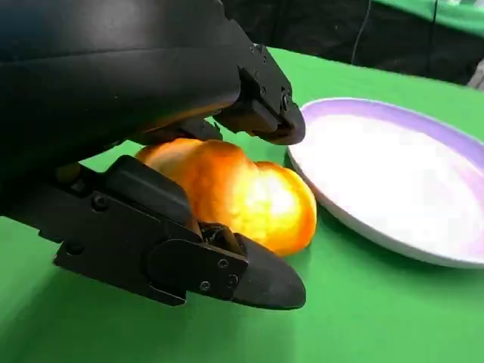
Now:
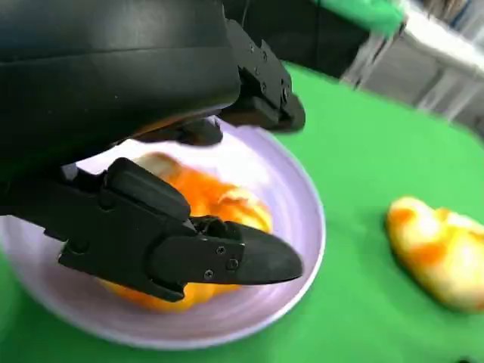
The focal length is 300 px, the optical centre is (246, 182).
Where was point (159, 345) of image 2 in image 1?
[453, 258]
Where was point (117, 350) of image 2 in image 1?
[396, 272]
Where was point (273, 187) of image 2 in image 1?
[465, 171]
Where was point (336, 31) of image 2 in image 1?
[452, 48]
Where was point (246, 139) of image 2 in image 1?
[427, 132]
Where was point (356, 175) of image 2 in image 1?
out of view
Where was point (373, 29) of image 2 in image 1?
out of view
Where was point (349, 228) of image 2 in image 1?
out of view
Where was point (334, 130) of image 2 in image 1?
out of view
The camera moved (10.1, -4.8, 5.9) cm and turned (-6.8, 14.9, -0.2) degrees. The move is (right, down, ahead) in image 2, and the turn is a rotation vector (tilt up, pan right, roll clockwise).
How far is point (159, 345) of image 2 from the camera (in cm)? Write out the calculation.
In image 1: (453, 258)
Lens distortion: small
Corrected for the turn = (453, 258) rotated by (6.8, -14.9, 0.2) degrees = (350, 214)
Disparity in x = 350 - 159 = 191 px
Pixels from centre = 350 - 246 = 104 px
Depth = (focal length · move right - pixels from centre · move ahead) / disparity = (300 · 10.1 - 104 · 5.9) / 191 = (3030 - 613.6) / 191 = 2416.4 / 191 = 12.7 cm
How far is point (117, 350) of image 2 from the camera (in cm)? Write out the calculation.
In image 1: (396, 272)
Lens distortion: small
Corrected for the turn = (396, 272) rotated by (6.8, -14.9, 0.2) degrees = (305, 229)
Disparity in x = 305 - 117 = 188 px
Pixels from centre = 305 - 246 = 59 px
Depth = (focal length · move right - pixels from centre · move ahead) / disparity = (300 · 10.1 - 59 · 5.9) / 188 = (3030 - 348.1) / 188 = 2681.9 / 188 = 14.3 cm
